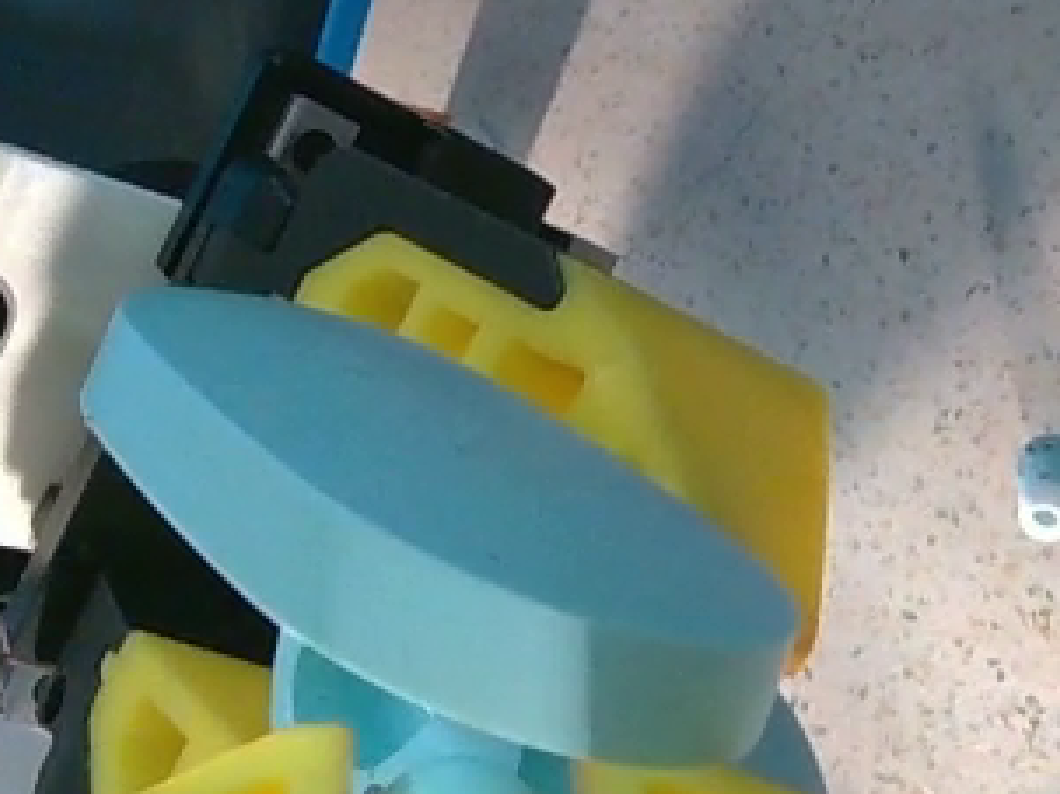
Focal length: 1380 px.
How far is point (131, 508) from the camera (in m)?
0.17
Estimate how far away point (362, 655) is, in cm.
7.4
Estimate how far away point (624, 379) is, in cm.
12.1
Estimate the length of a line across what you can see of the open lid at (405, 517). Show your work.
Actual size ≈ 4.9 cm
Edges: (103, 348), (765, 719)
Size in pixels = √((765 - 103)² + (719 - 348)²) = 759 px
